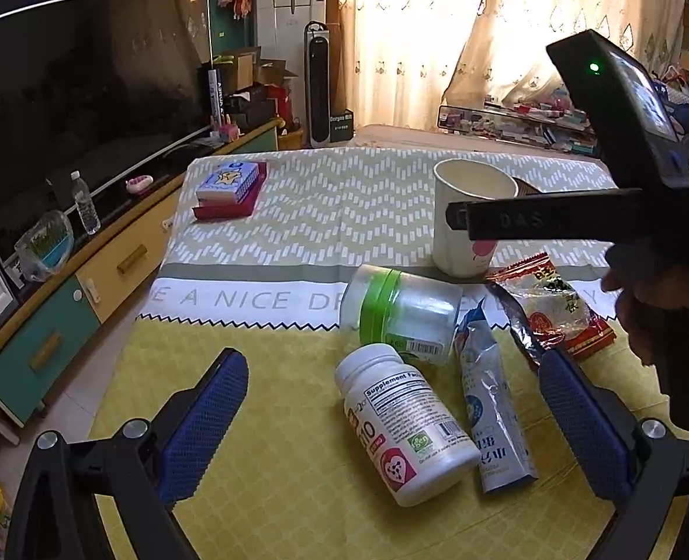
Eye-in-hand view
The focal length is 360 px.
d(the surface at <145, 40>, the surface at <511, 114>)	2.4m
the surface at <242, 414> range from camera	0.2m
depth of the surface at <125, 172>	1.4m
depth of the surface at <511, 114>	2.2m
the surface at <145, 40> distance to camera	1.2m
distance camera to the surface at <168, 385>	0.2m
the surface at <134, 275> depth (from camera)	1.2m
